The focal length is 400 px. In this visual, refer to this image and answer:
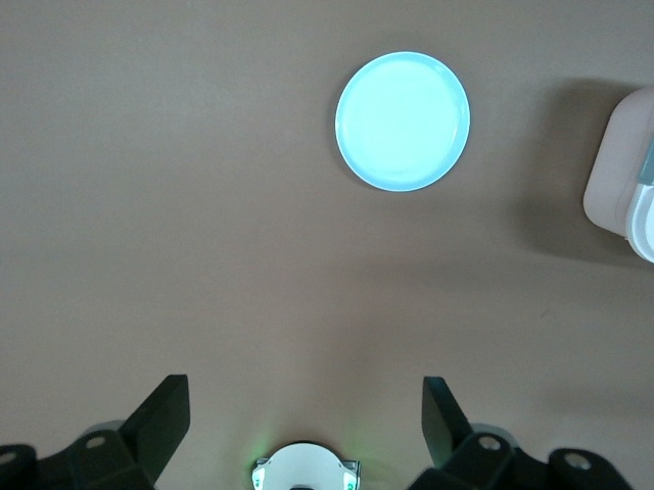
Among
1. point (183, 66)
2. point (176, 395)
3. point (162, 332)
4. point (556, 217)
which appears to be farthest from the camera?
point (162, 332)

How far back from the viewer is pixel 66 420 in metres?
0.695

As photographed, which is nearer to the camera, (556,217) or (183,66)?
(183,66)

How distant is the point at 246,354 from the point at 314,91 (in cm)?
42.8

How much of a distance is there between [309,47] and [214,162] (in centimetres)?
20.9

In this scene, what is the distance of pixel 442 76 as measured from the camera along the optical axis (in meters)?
0.534

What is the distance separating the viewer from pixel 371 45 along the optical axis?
0.535 m

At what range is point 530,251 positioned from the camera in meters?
0.612

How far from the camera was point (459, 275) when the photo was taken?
0.623 meters

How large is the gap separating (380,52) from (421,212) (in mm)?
232

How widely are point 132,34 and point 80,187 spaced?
0.760ft

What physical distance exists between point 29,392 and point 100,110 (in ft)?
1.643

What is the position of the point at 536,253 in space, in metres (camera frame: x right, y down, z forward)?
(0.322, 0.006, 0.613)

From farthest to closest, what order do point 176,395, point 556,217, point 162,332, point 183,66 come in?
point 162,332 > point 556,217 > point 183,66 > point 176,395

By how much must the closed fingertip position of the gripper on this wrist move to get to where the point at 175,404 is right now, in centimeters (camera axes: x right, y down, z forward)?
(-4.4, -0.8, -2.6)

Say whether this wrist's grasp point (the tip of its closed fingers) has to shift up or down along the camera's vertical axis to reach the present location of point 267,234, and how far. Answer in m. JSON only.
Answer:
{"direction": "up", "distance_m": 0.086}

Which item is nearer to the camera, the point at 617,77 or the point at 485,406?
the point at 617,77

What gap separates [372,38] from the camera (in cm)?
53.3

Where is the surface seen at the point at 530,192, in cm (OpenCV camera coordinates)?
(30.0, -8.5, 58.8)

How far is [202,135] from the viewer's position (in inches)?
22.32

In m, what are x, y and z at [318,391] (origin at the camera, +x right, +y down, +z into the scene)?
(-0.020, 0.244, 0.679)

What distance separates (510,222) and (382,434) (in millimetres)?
426

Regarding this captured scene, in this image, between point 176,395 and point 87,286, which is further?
point 87,286

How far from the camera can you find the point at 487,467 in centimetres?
9.6

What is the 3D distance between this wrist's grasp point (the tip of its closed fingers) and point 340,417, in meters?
0.578

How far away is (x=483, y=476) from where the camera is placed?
0.091 meters

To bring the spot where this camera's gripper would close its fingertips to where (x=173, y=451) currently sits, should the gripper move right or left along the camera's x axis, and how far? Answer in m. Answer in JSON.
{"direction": "left", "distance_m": 0.043}
